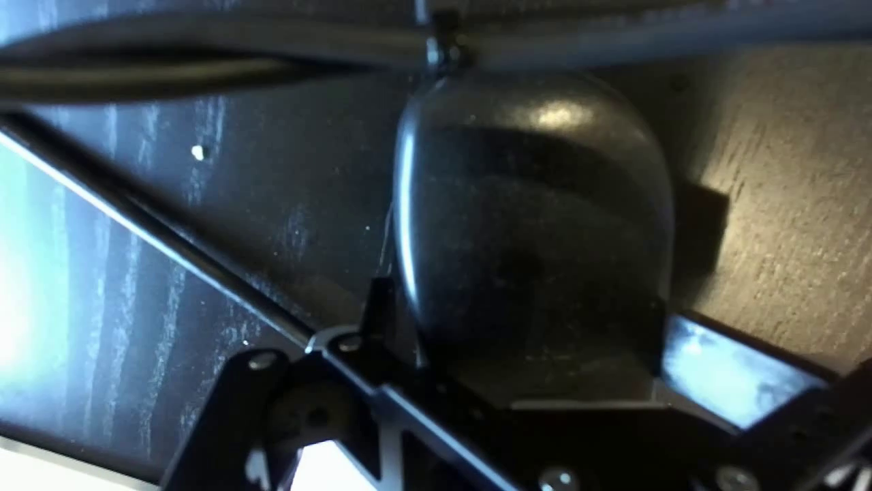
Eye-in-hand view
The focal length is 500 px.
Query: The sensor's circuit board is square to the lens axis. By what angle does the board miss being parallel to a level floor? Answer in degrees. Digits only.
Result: 20
